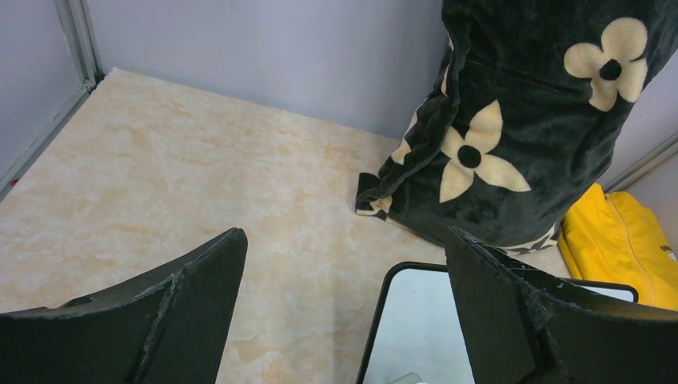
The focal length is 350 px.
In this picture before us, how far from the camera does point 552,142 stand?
44.2 cm

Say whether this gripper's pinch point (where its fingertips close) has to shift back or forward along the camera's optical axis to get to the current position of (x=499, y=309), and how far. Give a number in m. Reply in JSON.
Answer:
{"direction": "back", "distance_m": 0.054}

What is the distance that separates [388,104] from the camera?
27.54 inches

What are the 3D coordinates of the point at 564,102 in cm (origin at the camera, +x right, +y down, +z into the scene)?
(26.9, -10.9, 41.7)

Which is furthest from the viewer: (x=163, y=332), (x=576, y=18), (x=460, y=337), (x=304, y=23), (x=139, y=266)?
(x=304, y=23)

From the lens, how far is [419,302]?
31.9 centimetres

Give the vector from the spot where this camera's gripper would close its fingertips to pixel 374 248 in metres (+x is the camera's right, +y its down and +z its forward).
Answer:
(0.048, 0.070, 0.401)

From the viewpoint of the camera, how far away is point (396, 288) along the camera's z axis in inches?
12.17

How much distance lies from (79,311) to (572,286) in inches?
4.46

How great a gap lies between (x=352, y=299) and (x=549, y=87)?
370 mm

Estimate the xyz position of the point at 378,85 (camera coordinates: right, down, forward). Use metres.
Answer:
(0.066, -0.207, 0.669)

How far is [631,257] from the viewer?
68.1cm

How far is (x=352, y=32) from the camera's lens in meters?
0.595

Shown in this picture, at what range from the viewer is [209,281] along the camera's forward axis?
11.0 centimetres

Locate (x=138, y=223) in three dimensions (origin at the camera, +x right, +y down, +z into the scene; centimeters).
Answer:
(-27.3, 4.2, 45.5)

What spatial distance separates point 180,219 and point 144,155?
0.131 metres

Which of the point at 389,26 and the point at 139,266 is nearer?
the point at 139,266

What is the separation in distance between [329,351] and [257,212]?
22.4 centimetres

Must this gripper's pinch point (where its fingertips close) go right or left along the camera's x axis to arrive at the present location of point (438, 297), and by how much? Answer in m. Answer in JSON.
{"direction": "right", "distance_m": 0.088}

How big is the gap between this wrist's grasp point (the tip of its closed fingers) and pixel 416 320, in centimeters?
21.3

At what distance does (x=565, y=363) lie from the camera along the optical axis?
0.220ft

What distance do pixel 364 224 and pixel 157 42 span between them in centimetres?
48.4

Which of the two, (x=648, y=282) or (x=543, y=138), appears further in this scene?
(x=648, y=282)

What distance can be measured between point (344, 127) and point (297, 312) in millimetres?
406

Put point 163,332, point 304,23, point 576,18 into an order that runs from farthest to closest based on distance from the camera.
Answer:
point 304,23
point 576,18
point 163,332

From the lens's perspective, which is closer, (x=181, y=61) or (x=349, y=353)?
(x=349, y=353)

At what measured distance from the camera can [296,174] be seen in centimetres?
60.0
